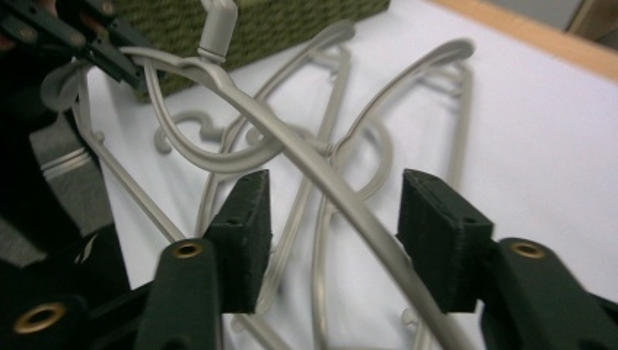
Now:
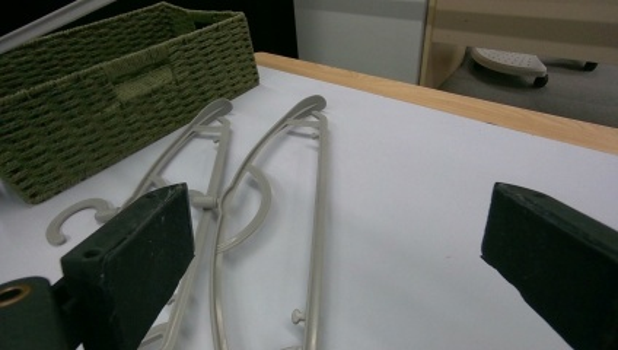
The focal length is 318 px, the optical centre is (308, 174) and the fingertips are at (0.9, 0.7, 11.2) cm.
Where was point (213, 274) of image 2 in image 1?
[319, 236]
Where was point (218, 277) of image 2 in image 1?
[323, 242]
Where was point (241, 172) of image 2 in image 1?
[360, 121]
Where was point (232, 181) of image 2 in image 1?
[350, 130]
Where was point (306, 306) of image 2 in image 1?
[419, 315]
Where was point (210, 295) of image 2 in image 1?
[313, 259]
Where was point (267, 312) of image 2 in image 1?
[371, 298]
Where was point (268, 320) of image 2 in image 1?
[370, 305]
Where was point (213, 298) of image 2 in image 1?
[316, 265]
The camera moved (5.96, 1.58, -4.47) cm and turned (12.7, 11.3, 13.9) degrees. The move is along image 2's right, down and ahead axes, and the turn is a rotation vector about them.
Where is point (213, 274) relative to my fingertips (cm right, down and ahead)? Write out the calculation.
In image 1: (319, 236)
Lens distortion: small
With the camera's turn undone = (319, 236) rotated by (-12.7, -11.3, -13.9) degrees = (280, 317)
Shift in x = 280 - 213 = 67 px
Pixels from centre = 280 - 308 = -28 px
Depth = (focal length * move right - pixels from centre * move ahead) / shift = (318 * 5.96 - (-28) * (-4.47)) / 67 = (1895.28 - 125.16) / 67 = 1770.12 / 67 = 26.4 cm
Right of the camera = (x - centre x) * depth / focal length = (213 - 308) * 26.4 / 318 = -7.9 cm
Down from the camera = (y - centre y) * depth / focal length = (274 - 174) * 26.4 / 318 = 8.3 cm
Offset = (right, down, depth) - fingertips = (-7.9, 8.3, 26.4) - (0.9, 0.7, 11.2) = (-8.8, 7.6, 15.2) cm
Between the fingers? no
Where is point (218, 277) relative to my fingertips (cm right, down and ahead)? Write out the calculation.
In image 1: (323, 242)
Lens distortion: small
With the camera's turn undone = (323, 242) rotated by (-12.7, -11.3, -13.9) degrees = (285, 322)
Shift in x = 285 - 218 = 67 px
Pixels from centre = 285 - 308 = -23 px
Depth = (focal length * move right - pixels from centre * move ahead) / shift = (318 * 5.96 - (-23) * (-4.47)) / 67 = (1895.28 - 102.81) / 67 = 1792.47 / 67 = 26.8 cm
Right of the camera = (x - centre x) * depth / focal length = (218 - 308) * 26.8 / 318 = -7.6 cm
Down from the camera = (y - centre y) * depth / focal length = (277 - 174) * 26.8 / 318 = 8.7 cm
Offset = (right, down, depth) - fingertips = (-7.6, 8.7, 26.8) - (0.9, 0.7, 11.2) = (-8.5, 8.0, 15.6) cm
Between the fingers? no
